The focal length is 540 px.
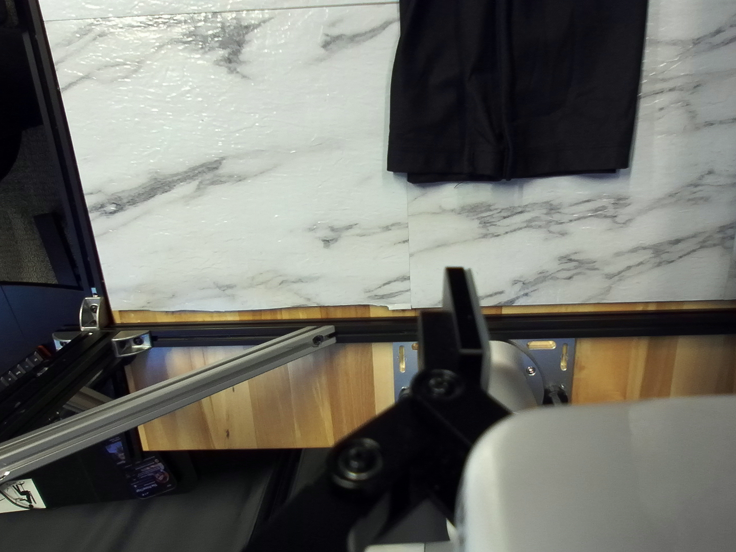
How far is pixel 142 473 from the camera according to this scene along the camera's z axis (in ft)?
2.871

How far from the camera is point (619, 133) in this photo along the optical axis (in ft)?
1.495

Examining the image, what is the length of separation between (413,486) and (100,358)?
0.497 meters

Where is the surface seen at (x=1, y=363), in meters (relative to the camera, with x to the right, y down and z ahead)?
(-0.550, 0.132, 0.834)

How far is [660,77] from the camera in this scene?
452 mm

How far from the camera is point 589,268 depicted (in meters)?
0.513

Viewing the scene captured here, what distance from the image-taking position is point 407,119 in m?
0.467

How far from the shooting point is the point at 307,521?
0.088 meters

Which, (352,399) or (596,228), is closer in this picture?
(596,228)

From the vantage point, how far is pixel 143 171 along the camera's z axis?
0.515m

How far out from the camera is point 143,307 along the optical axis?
56.2 cm

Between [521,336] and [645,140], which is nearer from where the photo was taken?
[645,140]

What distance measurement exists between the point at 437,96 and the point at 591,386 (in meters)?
0.338

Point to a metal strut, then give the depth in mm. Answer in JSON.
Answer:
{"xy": [163, 405], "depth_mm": 452}

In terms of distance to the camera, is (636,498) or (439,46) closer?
(636,498)

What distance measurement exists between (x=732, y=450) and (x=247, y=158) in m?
0.481

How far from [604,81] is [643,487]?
45.8 centimetres

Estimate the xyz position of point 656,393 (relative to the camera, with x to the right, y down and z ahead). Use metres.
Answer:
(0.306, 0.125, 0.558)
